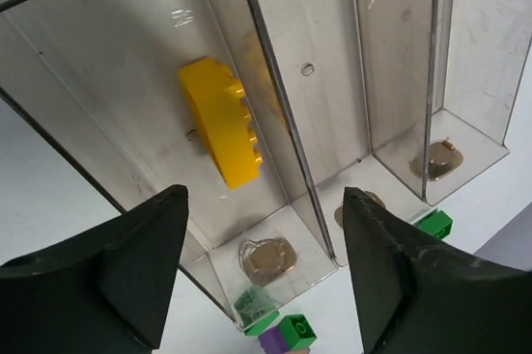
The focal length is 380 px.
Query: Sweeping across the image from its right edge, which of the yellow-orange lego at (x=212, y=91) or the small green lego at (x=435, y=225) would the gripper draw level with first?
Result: the small green lego
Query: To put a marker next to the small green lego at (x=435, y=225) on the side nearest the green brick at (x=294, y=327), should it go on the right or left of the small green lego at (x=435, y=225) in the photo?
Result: left
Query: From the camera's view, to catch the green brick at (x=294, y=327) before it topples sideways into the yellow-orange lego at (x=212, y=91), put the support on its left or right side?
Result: left
